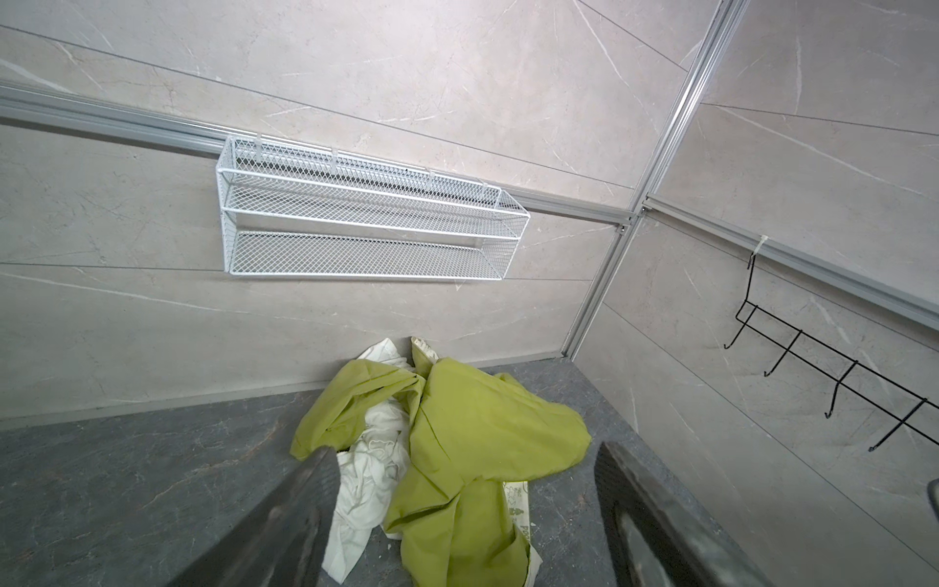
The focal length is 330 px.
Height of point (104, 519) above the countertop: 0 cm
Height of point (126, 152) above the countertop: 37 cm
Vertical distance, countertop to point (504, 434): 7 cm
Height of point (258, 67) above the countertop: 50 cm
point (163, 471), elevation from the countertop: 0 cm
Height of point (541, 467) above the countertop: 3 cm
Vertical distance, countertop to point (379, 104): 50 cm
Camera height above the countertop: 53 cm
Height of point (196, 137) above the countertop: 41 cm
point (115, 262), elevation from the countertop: 23 cm
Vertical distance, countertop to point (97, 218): 29 cm
